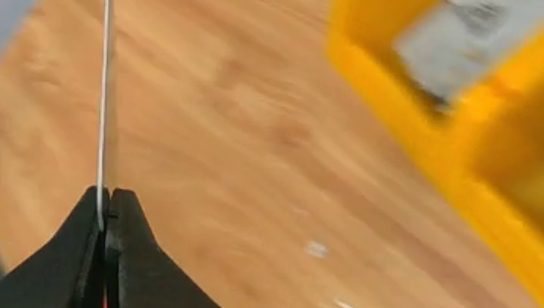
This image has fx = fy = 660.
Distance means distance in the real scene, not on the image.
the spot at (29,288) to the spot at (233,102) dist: 44.1 cm
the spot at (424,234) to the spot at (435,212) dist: 1.4 cm
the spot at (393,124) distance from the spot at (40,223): 35.3 cm
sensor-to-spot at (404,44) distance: 44.9 cm
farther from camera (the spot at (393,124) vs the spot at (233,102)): the spot at (233,102)
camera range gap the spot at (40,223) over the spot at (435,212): 18.0 cm
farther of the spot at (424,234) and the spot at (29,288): the spot at (424,234)
